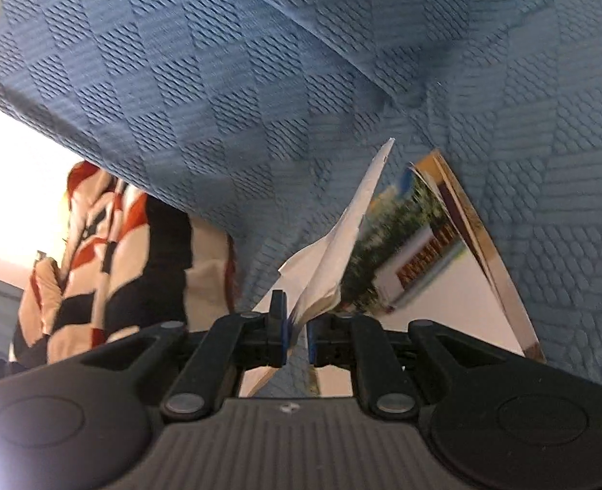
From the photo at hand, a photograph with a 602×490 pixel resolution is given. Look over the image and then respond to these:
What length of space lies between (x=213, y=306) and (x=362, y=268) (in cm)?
32.1

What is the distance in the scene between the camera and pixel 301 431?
5.2 centimetres

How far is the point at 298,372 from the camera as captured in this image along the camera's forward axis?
15.88 inches

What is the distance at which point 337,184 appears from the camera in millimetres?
467

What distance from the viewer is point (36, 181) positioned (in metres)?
1.65

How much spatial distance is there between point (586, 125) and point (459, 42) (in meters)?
0.20

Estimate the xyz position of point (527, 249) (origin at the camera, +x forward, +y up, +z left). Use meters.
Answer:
(0.243, -0.008, -0.181)

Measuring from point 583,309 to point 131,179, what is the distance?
1.932 feet

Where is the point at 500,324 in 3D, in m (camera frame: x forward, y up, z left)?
(0.197, -0.053, -0.127)

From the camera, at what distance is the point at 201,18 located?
1.085 ft

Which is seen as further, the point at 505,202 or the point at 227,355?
the point at 505,202

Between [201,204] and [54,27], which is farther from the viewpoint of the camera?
[201,204]

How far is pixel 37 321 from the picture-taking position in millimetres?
1136

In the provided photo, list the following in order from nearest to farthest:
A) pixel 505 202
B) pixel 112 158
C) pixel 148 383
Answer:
pixel 148 383 → pixel 505 202 → pixel 112 158

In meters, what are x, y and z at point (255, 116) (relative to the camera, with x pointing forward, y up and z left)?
(0.457, 0.173, 0.061)

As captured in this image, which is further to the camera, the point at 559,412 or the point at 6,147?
the point at 6,147

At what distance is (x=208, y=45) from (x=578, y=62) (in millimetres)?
405

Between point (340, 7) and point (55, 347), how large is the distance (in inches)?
33.16

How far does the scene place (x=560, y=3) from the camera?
23.6cm

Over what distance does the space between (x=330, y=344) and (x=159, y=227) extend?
1.836ft

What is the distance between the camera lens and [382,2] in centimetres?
30.7

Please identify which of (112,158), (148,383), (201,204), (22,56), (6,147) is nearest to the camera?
(148,383)

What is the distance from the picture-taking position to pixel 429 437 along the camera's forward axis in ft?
0.16
